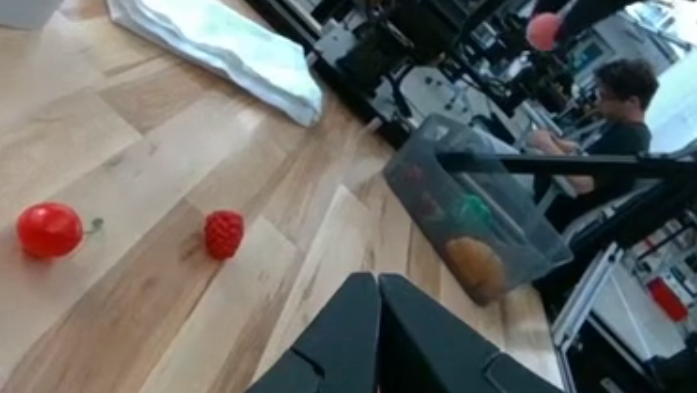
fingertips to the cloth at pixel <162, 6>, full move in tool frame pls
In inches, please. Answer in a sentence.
For the tool tip to get to the cloth at pixel <162, 6>, move it 5.8 in to the left, 1.3 in up and 16.4 in forward.

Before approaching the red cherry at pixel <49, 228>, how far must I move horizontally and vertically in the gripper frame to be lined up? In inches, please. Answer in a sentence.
Aligning the claw with the red cherry at pixel <49, 228> in gripper coordinates takes 5.0 in to the left and 1.7 in down.

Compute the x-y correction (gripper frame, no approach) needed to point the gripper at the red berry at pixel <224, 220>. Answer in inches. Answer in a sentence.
To center the red berry at pixel <224, 220> on the tool axis, the gripper moves 2.8 in to the left and 3.0 in down.

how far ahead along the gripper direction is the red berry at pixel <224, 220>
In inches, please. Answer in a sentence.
To be level with the red berry at pixel <224, 220>, the gripper must still advance 8.9 in.

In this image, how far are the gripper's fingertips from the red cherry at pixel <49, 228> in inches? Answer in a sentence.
From the end effector fingertips to the red cherry at pixel <49, 228> it is 7.5 in.

